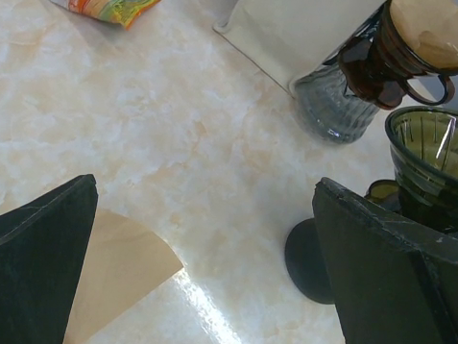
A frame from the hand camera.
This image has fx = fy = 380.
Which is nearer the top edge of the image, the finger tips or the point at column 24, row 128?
the point at column 24, row 128
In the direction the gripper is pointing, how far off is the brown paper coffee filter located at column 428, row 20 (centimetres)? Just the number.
24
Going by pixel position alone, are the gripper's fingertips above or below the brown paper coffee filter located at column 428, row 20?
below
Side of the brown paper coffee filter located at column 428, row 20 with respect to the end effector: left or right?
right
